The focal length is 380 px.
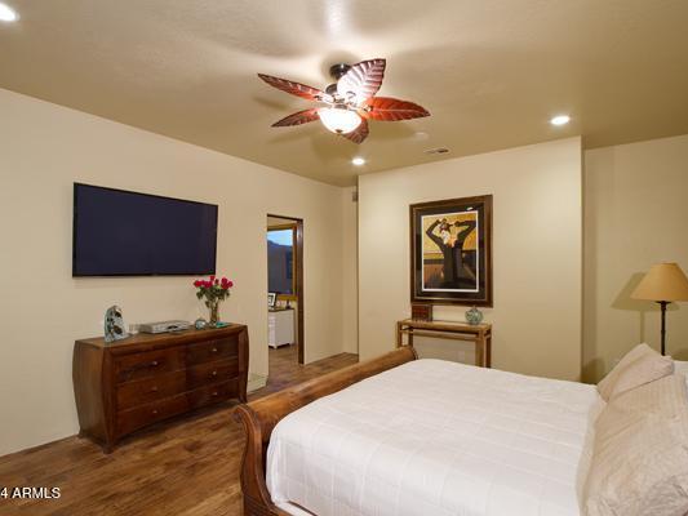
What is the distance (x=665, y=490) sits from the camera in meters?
1.02

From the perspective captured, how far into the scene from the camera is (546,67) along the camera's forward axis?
7.72 feet

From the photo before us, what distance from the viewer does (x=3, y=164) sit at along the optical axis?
2.77 meters

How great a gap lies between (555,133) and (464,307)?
79.5 inches

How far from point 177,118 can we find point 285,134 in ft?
3.04

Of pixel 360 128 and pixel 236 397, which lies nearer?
pixel 360 128

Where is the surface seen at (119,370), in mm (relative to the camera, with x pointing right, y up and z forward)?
(-1649, -831, 2836)

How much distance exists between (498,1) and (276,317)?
535 cm

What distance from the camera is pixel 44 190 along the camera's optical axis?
9.69ft

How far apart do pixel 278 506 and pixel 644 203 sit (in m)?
4.24

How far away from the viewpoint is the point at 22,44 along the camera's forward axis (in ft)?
7.15

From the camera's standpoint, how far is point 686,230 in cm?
354

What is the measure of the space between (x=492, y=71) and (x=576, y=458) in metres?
2.21

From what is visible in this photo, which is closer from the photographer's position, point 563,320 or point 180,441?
point 180,441

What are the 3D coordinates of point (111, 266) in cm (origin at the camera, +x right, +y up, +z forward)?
(-195, -7, 325)

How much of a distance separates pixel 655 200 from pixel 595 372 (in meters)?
1.86

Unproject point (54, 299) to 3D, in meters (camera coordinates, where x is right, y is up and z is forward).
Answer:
(-2.23, -0.32, 3.00)

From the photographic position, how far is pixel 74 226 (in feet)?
9.99

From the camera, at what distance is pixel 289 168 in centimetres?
479

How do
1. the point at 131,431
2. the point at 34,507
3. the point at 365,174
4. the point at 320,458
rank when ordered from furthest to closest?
the point at 365,174 → the point at 131,431 → the point at 34,507 → the point at 320,458

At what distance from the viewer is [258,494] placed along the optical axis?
1.74 metres

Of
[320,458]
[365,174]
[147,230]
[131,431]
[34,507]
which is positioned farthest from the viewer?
[365,174]

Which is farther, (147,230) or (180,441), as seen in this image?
(147,230)
